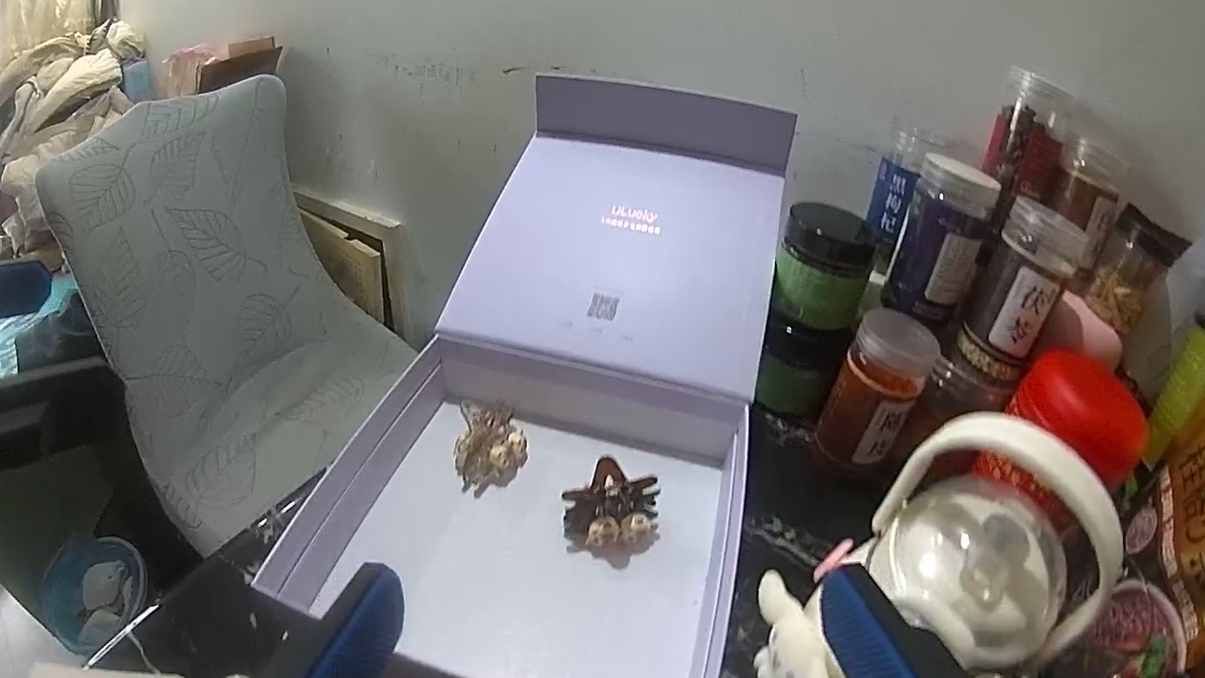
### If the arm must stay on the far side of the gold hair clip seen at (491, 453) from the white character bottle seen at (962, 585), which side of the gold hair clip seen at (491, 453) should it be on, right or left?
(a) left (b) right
a

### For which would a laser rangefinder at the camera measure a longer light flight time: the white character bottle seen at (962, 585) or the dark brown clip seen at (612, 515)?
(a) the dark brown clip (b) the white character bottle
a

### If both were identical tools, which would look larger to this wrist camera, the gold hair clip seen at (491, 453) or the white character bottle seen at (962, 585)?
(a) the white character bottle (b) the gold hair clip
a

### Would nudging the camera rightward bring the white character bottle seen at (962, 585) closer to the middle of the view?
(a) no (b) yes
b

